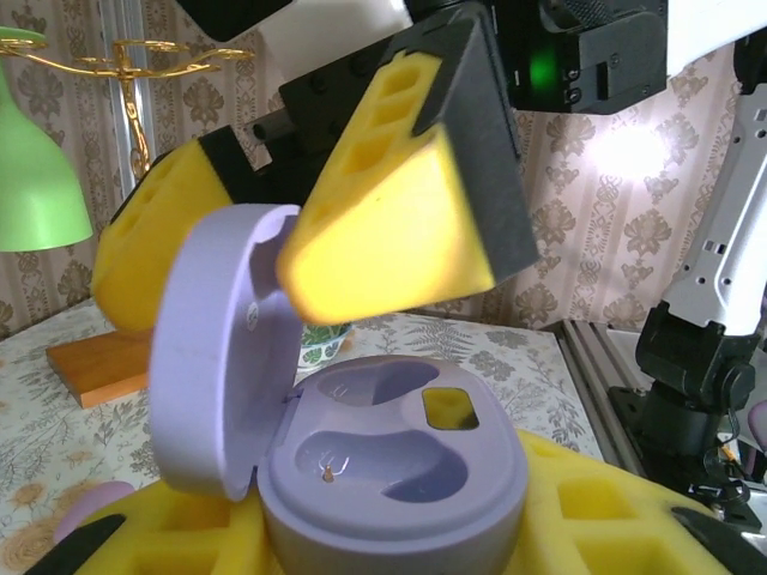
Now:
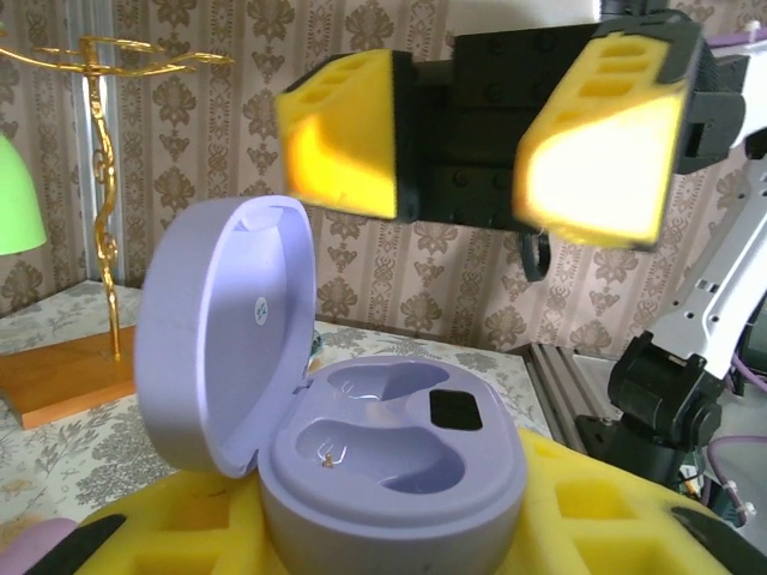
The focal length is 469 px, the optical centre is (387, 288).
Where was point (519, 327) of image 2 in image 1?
[550, 304]
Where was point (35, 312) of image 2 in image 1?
[87, 306]
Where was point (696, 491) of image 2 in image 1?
[736, 458]
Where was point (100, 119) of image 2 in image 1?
[135, 119]
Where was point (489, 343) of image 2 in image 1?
[520, 321]
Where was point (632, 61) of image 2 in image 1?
moved
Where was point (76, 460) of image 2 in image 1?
[129, 434]
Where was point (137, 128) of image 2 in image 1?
[170, 130]
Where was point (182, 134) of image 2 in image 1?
hidden
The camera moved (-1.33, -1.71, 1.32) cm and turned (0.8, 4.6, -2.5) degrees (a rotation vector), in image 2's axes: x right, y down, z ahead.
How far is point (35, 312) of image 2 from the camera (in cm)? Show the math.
Match in image 1: (87, 306)
Lens distortion: small
Corrected for the turn = (87, 306) rotated by (-0.8, -4.6, 2.5) degrees = (30, 299)
Parallax in y = 299 − 312 = -13 px
Pixels from centre = 299 − 288 = 11 px
Depth = (focal length × move down − pixels from centre × move ahead) / parallax = (469 × (-1.71) − 11 × 1.32) / (-13) = (-801.99 − 14.52) / (-13) = -816.51 / (-13) = 62.8 cm
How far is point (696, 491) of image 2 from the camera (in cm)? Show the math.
Match in image 1: (736, 458)
Lens distortion: small
Corrected for the turn = (736, 458) rotated by (-0.8, -4.6, 2.5) degrees = (675, 470)
Parallax in x = 675 − 696 = -21 px
Pixels from centre = 675 − 387 = 288 px
Depth = (focal length × move right − pixels from centre × move ahead) / parallax = (469 × (-1.33) − 288 × 1.32) / (-21) = (-623.77 − 380.16) / (-21) = -1003.93 / (-21) = 47.8 cm
